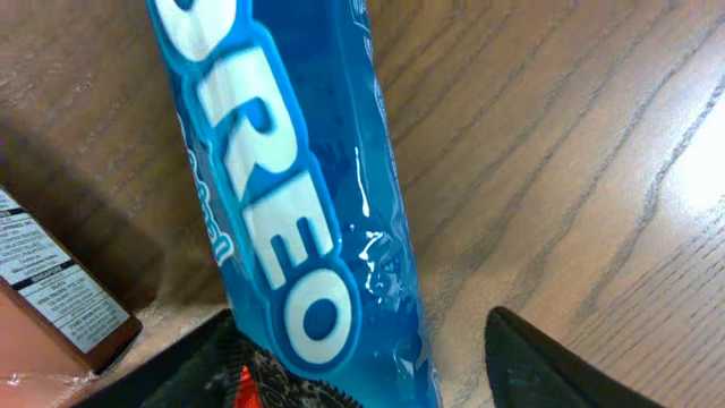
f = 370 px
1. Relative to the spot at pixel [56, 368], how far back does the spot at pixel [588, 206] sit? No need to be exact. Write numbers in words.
four centimetres
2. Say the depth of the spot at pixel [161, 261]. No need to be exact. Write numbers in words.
ten centimetres
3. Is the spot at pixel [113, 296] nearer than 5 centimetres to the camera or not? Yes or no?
no
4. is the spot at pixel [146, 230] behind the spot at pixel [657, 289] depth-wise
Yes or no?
no
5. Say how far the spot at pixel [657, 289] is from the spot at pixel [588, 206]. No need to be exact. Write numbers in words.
four centimetres
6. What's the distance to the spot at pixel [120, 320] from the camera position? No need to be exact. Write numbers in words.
nine centimetres
